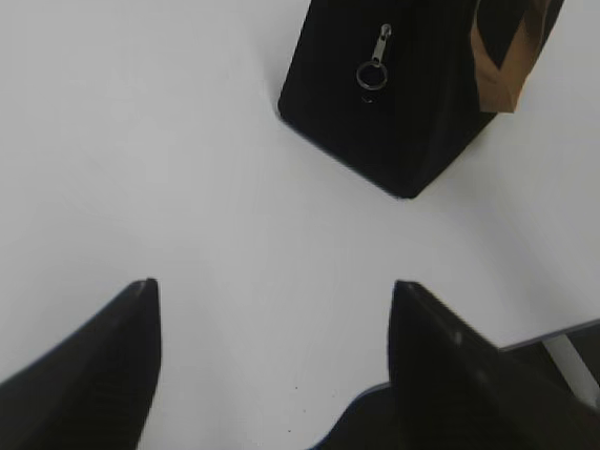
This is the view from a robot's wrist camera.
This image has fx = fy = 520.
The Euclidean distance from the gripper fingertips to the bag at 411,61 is 31.2 centimeters.
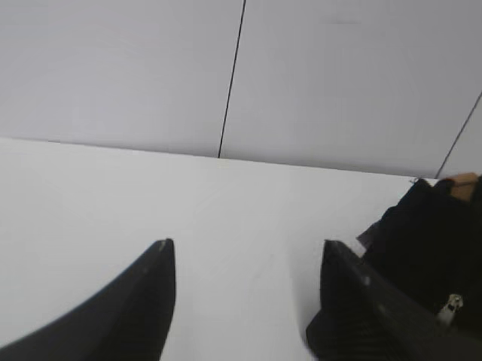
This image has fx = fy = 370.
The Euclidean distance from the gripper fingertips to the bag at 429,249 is 17.6 centimeters.
